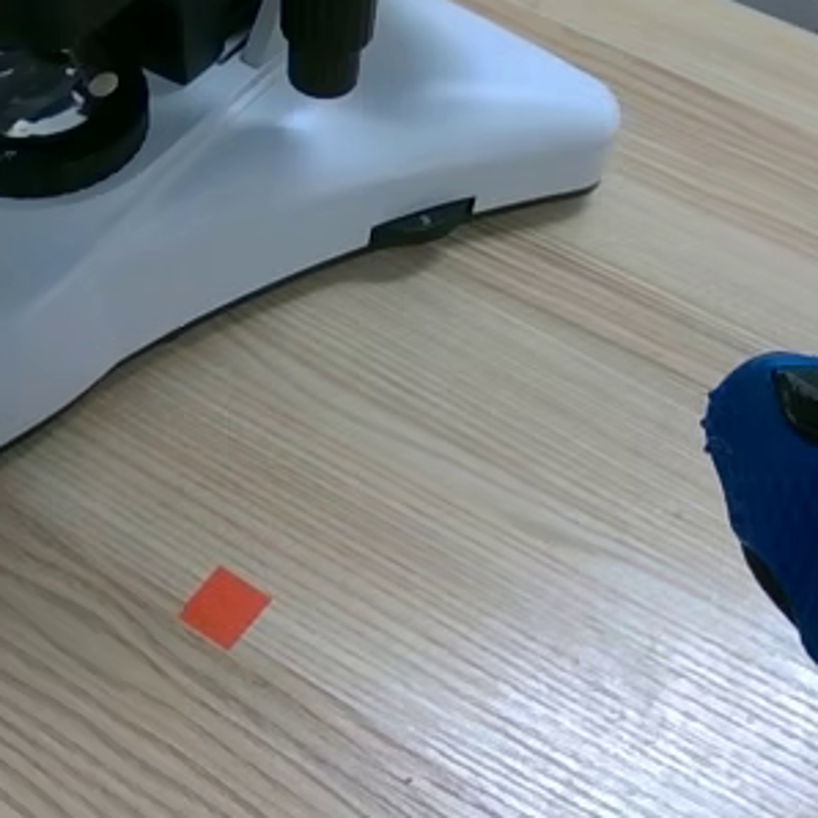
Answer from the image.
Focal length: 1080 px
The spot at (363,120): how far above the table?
around 5.6 centimeters

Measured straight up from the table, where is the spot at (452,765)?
around 0.0 centimeters

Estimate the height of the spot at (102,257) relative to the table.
around 6.2 centimeters

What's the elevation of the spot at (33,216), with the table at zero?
around 7.1 centimeters

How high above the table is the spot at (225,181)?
around 6.1 centimeters

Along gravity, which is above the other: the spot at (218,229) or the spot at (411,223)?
the spot at (218,229)

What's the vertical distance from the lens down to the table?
around 29.5 centimeters

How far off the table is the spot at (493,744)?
around 0.0 centimeters

